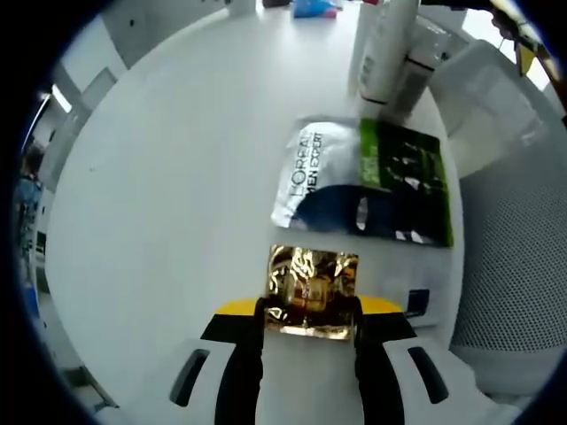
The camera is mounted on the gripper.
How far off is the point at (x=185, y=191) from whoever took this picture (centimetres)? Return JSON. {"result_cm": 14.9}
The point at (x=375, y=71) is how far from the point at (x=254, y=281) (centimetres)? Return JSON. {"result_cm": 18.5}
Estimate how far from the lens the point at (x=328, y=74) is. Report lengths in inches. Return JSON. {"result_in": 7.5}
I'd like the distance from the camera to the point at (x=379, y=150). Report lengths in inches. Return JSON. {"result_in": 5.9}
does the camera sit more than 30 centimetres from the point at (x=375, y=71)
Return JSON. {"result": false}
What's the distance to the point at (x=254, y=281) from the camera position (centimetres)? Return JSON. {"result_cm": 12.7}
